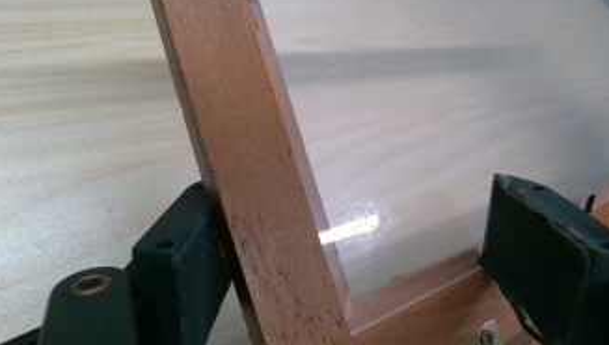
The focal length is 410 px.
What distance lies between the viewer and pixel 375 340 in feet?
0.242

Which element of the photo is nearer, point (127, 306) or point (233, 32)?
point (127, 306)

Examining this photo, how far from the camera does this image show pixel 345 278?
0.134 metres

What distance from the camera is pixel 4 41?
0.151 metres

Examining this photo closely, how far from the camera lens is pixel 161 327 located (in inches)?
2.69

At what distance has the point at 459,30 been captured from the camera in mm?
278

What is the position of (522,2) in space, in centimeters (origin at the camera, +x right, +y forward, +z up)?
(19.2, 34.8, 15.0)

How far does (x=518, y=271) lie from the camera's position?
0.264 feet

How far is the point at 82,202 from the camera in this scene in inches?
5.10

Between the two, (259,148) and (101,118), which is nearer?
(259,148)

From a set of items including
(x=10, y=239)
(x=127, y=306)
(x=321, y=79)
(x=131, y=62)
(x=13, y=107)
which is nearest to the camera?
(x=127, y=306)

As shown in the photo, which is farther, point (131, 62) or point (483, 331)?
point (131, 62)

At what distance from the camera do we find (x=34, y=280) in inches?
4.48

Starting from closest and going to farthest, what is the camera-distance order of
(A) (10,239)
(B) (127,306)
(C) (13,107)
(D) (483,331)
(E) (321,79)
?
(B) (127,306) → (D) (483,331) → (A) (10,239) → (C) (13,107) → (E) (321,79)

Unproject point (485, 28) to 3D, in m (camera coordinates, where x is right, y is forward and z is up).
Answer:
(0.135, 0.295, 0.107)

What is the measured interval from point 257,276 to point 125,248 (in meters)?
0.073

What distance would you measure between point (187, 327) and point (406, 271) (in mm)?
106

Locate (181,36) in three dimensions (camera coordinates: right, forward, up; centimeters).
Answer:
(-2.4, 8.1, 2.7)

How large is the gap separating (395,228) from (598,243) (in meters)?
0.101

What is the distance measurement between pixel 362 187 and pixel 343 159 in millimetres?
15

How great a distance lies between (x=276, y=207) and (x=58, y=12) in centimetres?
14.7

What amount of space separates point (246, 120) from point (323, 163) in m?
0.093

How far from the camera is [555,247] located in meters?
0.071
